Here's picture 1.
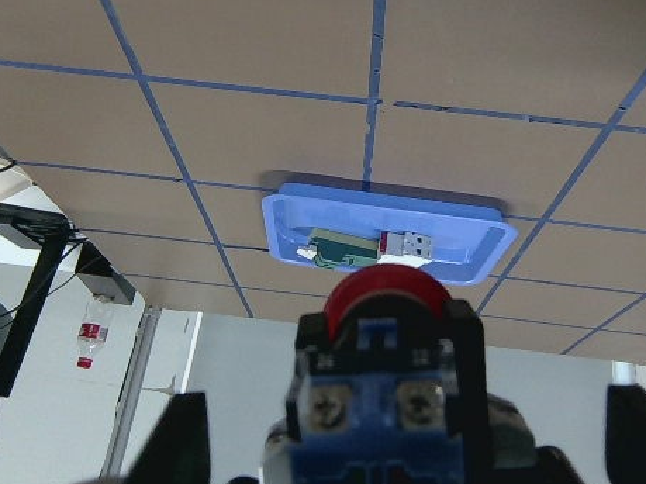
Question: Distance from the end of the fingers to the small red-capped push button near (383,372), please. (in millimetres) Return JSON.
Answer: {"answer_mm": 18}

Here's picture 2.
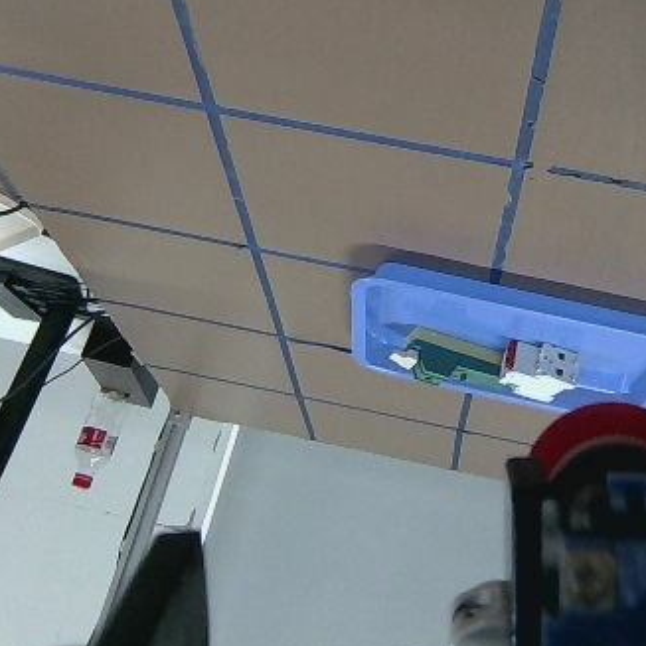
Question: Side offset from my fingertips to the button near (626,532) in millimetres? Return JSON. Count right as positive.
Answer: {"right_mm": 24}

